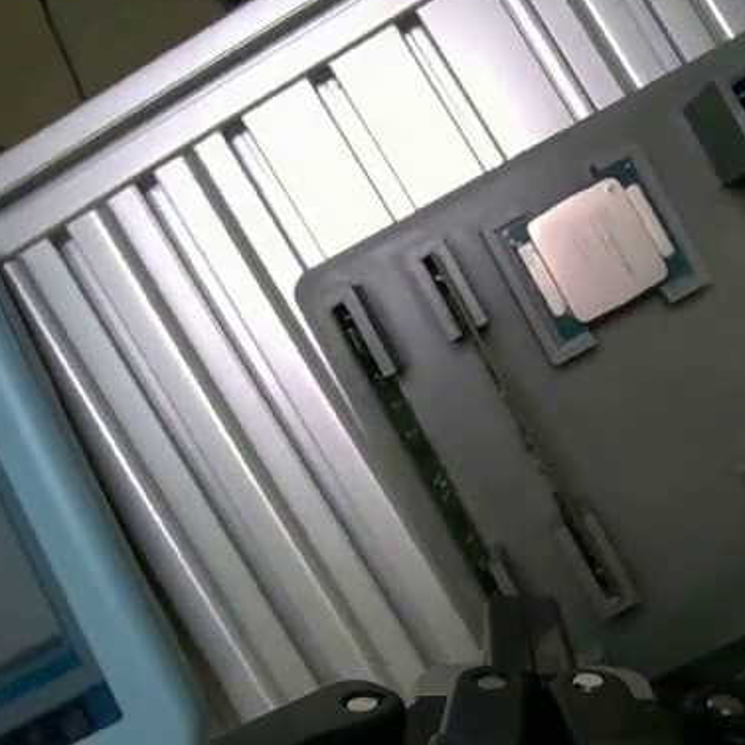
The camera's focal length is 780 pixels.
* **the chip width, estimated:** 4 centimeters
* **estimated 3D distance, the ram at (425, 455) to the tray at (680, 417):** 10 centimeters
* **range to the table slats:** 30 centimeters
